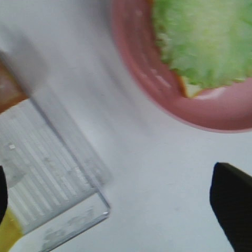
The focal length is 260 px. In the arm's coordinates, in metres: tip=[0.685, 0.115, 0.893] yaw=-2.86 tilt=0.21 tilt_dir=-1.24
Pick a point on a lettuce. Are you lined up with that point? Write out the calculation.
Lettuce: at (214, 42)
Where the gripper would land: (107, 121)
Gap right in the image ≈ 0.097 m
Gap up in the image ≈ 0.081 m
Image right, in the arm's axes = (cos(yaw), sin(yaw)) = (cos(-2.86), sin(-2.86)) = (-0.961, -0.278)
Image up, in the arm's axes = (-sin(yaw), cos(yaw)) = (0.278, -0.961)
Move = gap right × image right + gap up × image up = 0.097 × (-0.961, -0.278) + 0.081 × (0.278, -0.961) = (-0.071, -0.105) m
Goal = tip + move = (0.685, 0.115) + (-0.071, -0.105) = (0.614, 0.010) m
Length of the move = √((-0.071)² + (-0.105)²) = 0.127 m
Lined up (within 0.02 m)? 0.127 ≥ 0.02, so no
